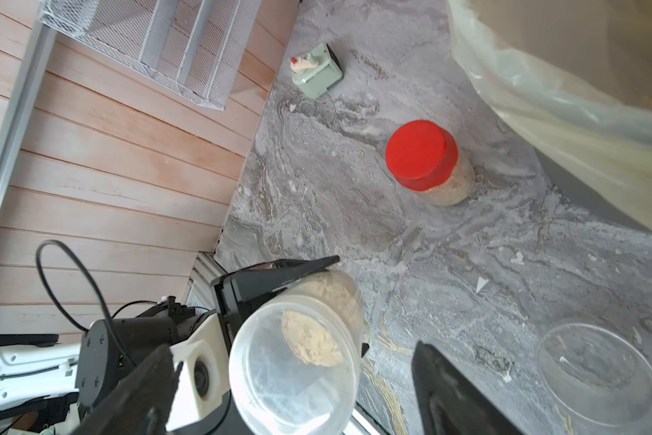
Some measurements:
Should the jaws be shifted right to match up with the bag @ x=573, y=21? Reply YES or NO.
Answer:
YES
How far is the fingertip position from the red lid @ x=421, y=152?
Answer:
About 263mm
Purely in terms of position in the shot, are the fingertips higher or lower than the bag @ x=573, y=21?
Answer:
Lower
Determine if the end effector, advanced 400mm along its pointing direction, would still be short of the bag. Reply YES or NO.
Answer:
NO
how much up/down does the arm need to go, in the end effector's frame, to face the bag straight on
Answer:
102mm up
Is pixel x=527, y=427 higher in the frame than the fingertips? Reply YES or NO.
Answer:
NO
